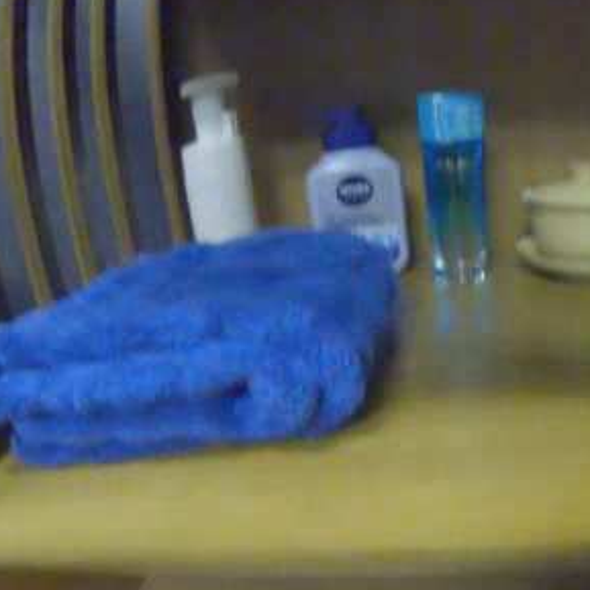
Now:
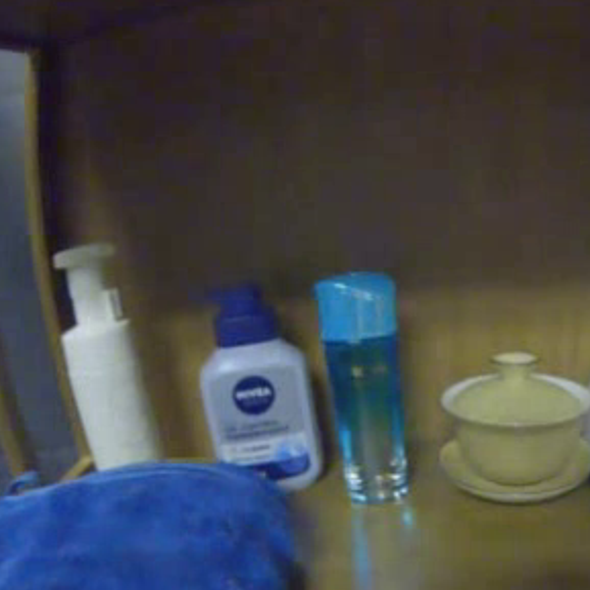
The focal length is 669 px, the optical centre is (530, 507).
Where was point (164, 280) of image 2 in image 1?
[272, 116]
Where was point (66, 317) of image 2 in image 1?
[186, 136]
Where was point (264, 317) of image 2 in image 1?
[367, 130]
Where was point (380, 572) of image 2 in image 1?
[468, 322]
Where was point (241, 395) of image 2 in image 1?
[344, 190]
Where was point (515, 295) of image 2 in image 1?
[583, 130]
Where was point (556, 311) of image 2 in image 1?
out of view
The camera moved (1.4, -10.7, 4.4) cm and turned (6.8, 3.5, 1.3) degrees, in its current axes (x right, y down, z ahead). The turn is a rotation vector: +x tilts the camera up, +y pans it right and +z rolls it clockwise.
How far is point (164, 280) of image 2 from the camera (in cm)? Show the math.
Same point in image 1: (272, 116)
Lens distortion: too large to triangulate
Estimated depth ≈ 35.4 cm
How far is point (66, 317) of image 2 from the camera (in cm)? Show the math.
Same point in image 1: (186, 136)
Lens distortion: too large to triangulate
Estimated depth ≈ 33.1 cm
